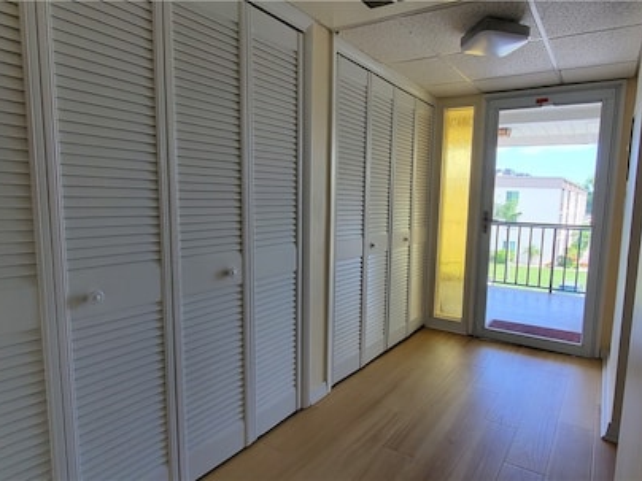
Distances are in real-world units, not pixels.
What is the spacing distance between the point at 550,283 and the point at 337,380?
3445 mm

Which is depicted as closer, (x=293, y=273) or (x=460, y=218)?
(x=293, y=273)

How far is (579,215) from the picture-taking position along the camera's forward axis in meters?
4.07

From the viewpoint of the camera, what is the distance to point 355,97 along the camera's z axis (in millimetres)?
2463

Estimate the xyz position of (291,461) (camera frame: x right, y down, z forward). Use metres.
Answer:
(-0.12, 1.01, 1.82)

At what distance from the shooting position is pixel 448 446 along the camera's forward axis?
187 cm

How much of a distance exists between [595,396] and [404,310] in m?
1.44

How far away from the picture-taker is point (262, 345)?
1.97 metres

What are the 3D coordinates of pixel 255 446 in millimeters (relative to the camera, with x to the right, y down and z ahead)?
(-306, 995, 1937)

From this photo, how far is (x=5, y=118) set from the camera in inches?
45.3

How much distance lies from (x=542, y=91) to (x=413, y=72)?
1.04 m

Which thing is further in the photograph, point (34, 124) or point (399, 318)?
point (399, 318)

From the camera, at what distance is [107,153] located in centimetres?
136

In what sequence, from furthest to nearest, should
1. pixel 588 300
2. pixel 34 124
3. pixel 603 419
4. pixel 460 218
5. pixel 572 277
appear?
pixel 572 277 > pixel 460 218 > pixel 588 300 > pixel 603 419 > pixel 34 124

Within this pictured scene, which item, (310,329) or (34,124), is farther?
(310,329)

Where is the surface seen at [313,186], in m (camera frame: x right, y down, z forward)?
(-0.03, -0.30, 2.19)

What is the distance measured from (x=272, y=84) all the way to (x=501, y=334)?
2.72 m

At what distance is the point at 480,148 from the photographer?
3.15 m

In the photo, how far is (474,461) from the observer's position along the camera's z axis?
5.78 feet

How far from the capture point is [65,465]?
133 centimetres

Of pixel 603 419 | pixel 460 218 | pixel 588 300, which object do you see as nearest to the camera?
pixel 603 419

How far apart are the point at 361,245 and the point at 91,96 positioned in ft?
5.75

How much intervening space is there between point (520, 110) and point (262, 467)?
9.95 ft
